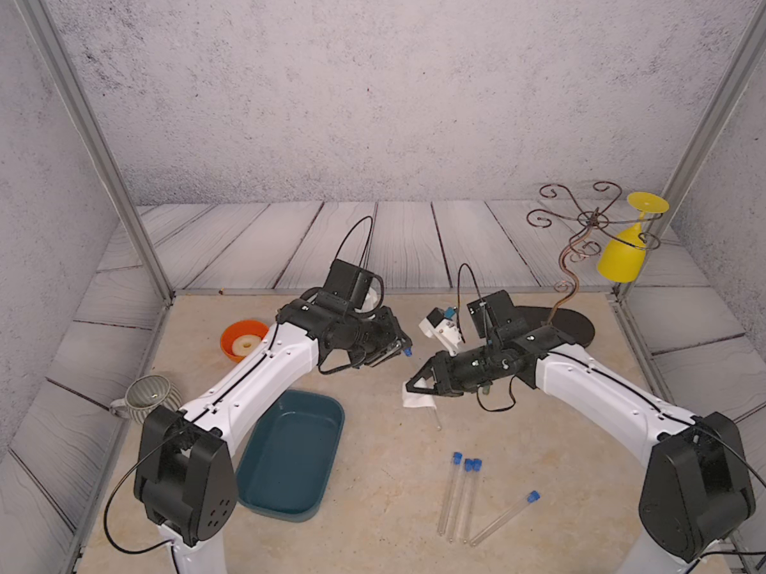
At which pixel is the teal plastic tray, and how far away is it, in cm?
(287, 461), 94.0 cm
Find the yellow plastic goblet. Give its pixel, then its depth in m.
(621, 258), 0.988 m
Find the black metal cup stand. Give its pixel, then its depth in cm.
(591, 225), 92.0 cm
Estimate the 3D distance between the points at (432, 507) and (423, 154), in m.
0.70
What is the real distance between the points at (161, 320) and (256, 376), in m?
0.81
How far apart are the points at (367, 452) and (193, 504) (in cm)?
51.2
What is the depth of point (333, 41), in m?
0.84
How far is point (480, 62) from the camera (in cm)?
86.3
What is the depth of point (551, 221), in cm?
90.3
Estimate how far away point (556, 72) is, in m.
0.88
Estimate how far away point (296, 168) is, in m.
1.02
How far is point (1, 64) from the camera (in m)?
0.72
